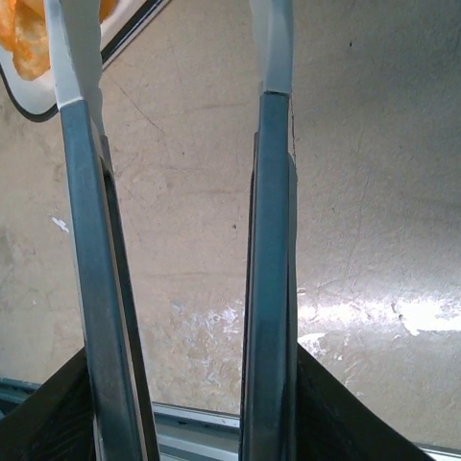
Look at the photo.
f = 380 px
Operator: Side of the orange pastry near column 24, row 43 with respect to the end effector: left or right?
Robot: left
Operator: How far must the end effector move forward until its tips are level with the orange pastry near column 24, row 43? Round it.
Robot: approx. 19 centimeters
